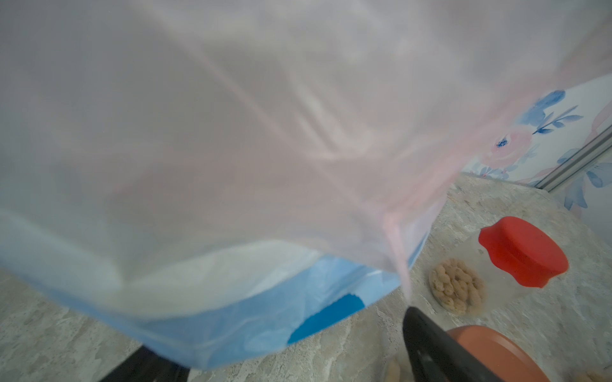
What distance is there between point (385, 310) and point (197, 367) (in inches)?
9.86

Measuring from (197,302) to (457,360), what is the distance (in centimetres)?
8.5

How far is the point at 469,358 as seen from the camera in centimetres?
6.6

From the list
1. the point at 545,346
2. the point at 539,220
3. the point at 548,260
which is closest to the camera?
the point at 548,260

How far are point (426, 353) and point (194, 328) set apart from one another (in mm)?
89

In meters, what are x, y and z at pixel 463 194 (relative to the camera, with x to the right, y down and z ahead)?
(0.375, 0.001, 0.496)

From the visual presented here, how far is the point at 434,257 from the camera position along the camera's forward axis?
347 millimetres

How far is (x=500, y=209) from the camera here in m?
0.492

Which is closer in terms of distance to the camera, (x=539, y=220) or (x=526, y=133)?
(x=539, y=220)

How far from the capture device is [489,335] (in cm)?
16.3

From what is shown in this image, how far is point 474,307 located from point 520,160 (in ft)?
1.873

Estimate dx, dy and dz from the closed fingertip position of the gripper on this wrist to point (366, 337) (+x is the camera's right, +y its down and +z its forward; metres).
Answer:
(0.074, 0.104, 0.151)

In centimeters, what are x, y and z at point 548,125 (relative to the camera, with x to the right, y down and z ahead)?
(62.0, -16.4, 53.9)

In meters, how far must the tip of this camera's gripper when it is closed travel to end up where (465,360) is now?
0.058

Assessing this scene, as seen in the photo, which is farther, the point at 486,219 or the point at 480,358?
the point at 486,219

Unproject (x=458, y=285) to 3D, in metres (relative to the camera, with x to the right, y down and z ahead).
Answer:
(0.205, 0.112, 0.280)

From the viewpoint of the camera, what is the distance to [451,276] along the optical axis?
0.288 meters

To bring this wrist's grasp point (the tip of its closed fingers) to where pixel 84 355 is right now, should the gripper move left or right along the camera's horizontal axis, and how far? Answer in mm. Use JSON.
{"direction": "left", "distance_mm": 191}

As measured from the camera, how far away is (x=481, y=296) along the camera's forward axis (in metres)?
0.260

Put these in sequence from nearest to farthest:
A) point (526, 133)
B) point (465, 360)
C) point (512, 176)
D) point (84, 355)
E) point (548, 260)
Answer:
point (465, 360) → point (84, 355) → point (548, 260) → point (526, 133) → point (512, 176)

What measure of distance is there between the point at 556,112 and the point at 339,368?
73.8cm

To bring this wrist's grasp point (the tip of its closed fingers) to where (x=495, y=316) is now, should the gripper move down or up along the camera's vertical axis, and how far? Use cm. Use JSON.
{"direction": "down", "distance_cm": 11.1}

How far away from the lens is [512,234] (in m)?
0.226

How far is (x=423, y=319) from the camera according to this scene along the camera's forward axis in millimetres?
83

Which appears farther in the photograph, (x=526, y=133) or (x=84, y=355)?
(x=526, y=133)

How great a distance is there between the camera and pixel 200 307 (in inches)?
2.83

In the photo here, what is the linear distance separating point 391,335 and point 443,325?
0.259 feet
